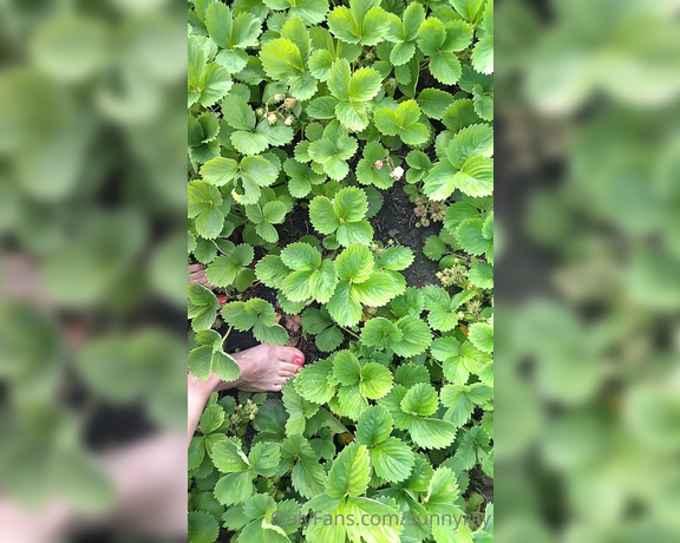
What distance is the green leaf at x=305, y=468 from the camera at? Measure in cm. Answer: Somewhere near 105.6 centimeters.
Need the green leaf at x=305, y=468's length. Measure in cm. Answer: Roughly 11.0 centimeters at its longest.
